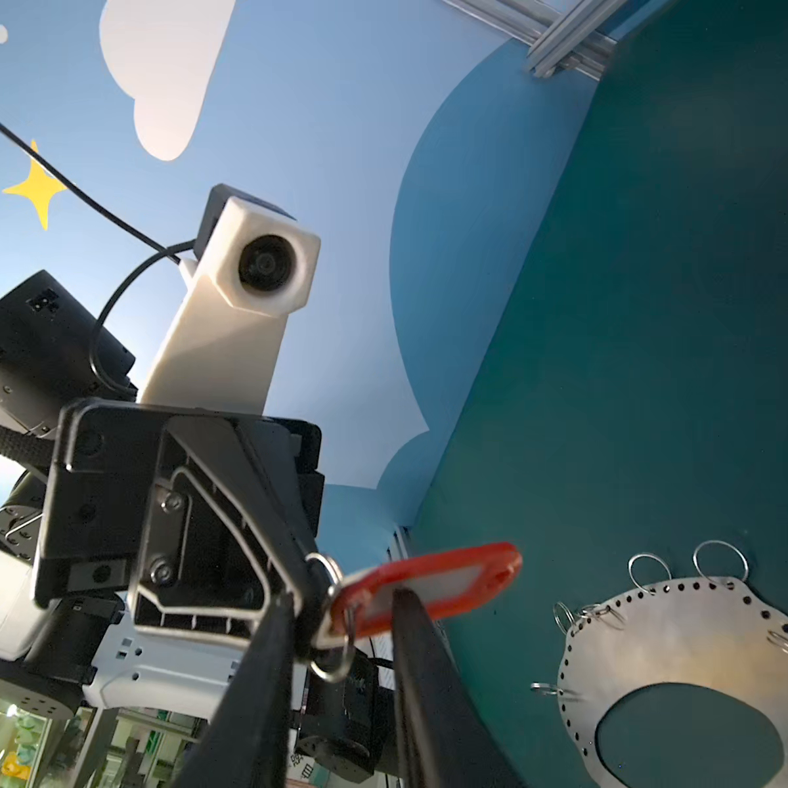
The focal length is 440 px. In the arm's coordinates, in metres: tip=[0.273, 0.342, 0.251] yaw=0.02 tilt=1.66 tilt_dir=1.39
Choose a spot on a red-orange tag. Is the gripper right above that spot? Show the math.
Red-orange tag: at (455, 581)
Spot straight below the gripper: (334, 612)
Offset right in the picture ≈ 0.022 m
Offset up in the picture ≈ -0.007 m, after correcting for the viewing angle (in raw pixels, the point is above the landing spot)
Picture right, in the arm's axes = (cos(yaw), sin(yaw)) = (cos(0.02), sin(0.02)) = (1.000, 0.020)
Picture up, in the arm's axes = (-sin(yaw), cos(yaw)) = (-0.020, 1.000)
Move = offset right × picture right + offset up × picture up = 0.022 × (1.000, 0.020) + (-0.007) × (-0.020, 1.000) = (0.022, -0.007) m
Goal = tip + move = (0.273, 0.342) + (0.022, -0.007) = (0.295, 0.335) m
Distance to move = √(0.022² + (-0.007)²) = 0.023 m
Lined up (within 0.02 m)? 0.023 ≥ 0.02, so no
